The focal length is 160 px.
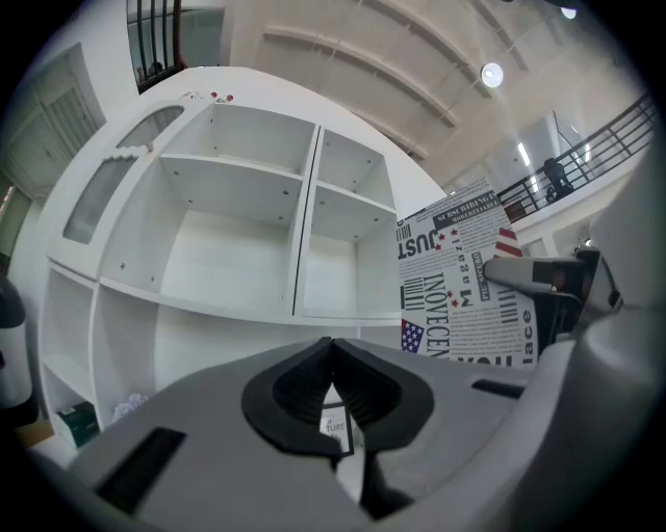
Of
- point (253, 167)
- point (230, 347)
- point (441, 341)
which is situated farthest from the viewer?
point (230, 347)

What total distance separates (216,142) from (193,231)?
0.39m

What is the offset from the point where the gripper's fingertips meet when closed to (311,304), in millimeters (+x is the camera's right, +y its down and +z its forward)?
(-73, 87, 408)

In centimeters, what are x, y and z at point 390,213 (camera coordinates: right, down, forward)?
(18.3, -15.4, 45.3)

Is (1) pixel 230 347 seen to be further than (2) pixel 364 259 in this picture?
No

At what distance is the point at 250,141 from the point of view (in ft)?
1.65

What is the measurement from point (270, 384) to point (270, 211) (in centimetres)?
49.6

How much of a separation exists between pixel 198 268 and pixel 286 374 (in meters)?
0.53

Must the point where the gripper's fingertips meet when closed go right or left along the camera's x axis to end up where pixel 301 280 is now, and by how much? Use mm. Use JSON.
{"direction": "left", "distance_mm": 62}

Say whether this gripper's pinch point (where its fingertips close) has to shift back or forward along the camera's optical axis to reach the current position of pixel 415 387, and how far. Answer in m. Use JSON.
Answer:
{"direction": "back", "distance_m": 0.061}

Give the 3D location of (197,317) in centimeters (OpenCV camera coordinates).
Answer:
(-39.8, 16.1, 37.2)

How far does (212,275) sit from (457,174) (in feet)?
19.31

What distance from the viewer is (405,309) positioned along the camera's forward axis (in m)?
0.22

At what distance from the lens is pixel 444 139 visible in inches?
138.01

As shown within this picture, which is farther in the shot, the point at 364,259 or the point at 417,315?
the point at 364,259

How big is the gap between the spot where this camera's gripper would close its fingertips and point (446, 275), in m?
0.16

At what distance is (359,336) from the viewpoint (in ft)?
1.79

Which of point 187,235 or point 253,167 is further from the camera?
point 187,235

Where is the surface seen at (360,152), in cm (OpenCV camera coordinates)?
(11.9, -44.8, 54.8)

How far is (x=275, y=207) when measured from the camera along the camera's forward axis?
0.45 metres

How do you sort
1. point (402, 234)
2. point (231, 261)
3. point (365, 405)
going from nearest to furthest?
1. point (365, 405)
2. point (402, 234)
3. point (231, 261)

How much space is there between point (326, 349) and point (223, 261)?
1.616 feet

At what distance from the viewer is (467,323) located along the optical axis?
0.14 meters

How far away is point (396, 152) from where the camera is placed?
120.5cm

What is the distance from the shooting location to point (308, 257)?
1.843ft

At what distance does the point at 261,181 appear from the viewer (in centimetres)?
35.1

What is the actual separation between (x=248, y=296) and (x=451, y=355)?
1.653 feet
